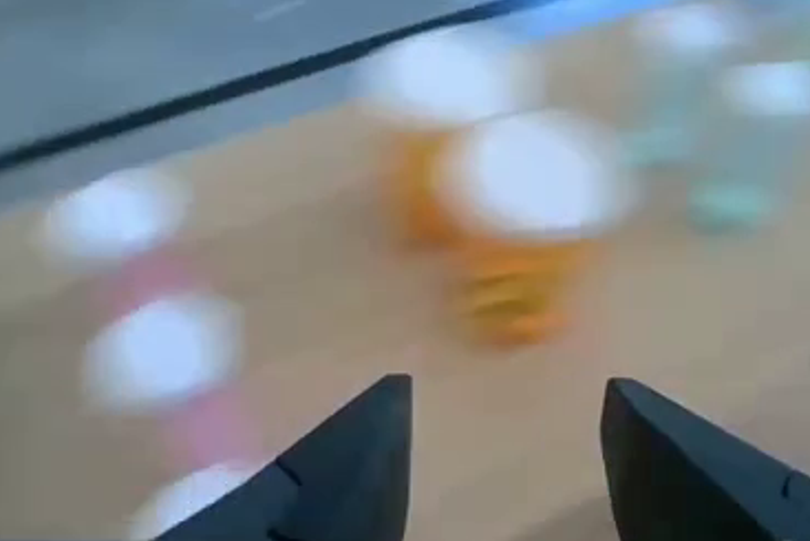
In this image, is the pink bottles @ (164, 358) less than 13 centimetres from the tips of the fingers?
Yep.
